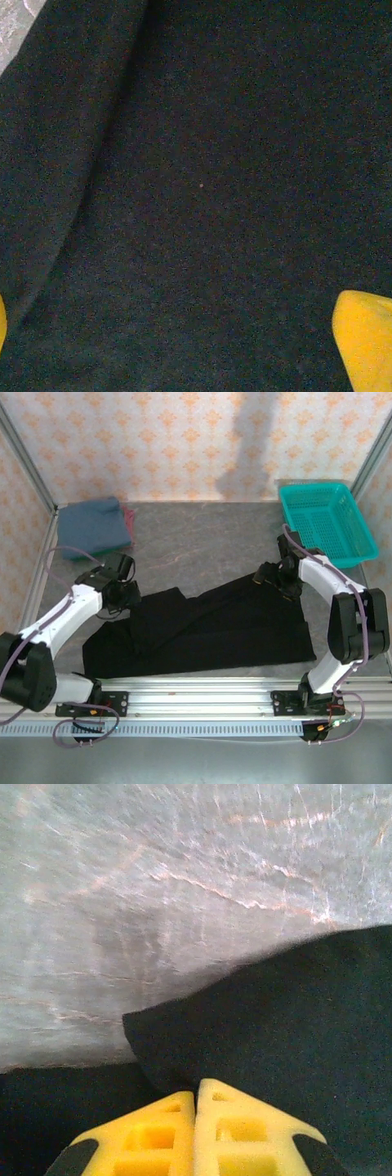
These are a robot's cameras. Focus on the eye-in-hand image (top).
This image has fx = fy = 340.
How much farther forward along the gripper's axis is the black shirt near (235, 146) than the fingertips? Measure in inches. Roughly 2.0 inches.
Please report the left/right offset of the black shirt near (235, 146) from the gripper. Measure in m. 0.025 metres to the right.
